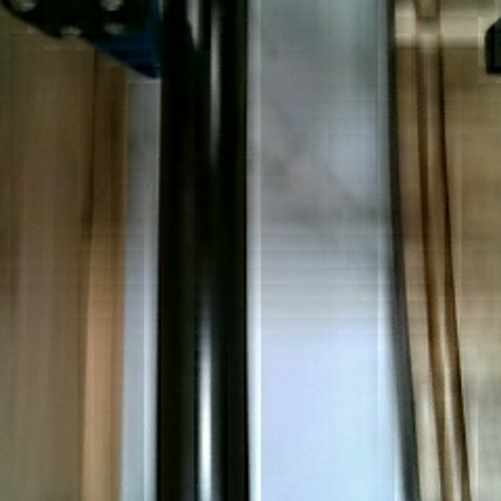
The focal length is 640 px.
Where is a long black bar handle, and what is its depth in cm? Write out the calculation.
Location: (203, 218)
Endpoints: (159, 250), (245, 250)
Size in the image = 245 − 159 = 86 px
Real size ≈ 2.0 cm
Distance from the camera = focal length × real size ÷ size in the image = 640 × 2.0 ÷ 86 = 14.9 cm
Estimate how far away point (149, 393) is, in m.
0.23
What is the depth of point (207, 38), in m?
0.15
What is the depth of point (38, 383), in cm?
17.0
